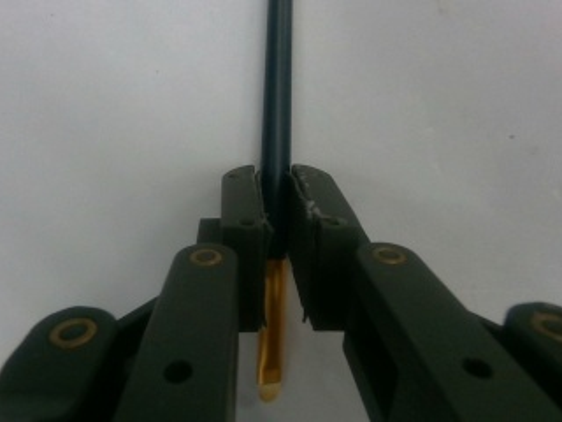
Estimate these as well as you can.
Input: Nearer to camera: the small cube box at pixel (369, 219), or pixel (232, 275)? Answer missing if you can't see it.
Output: missing
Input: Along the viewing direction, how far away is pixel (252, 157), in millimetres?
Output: 106
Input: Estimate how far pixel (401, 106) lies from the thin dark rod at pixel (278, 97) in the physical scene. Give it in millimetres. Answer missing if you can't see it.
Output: 35
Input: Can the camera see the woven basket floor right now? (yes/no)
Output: no
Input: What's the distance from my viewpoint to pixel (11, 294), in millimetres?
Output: 106
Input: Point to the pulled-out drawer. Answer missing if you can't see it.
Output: missing
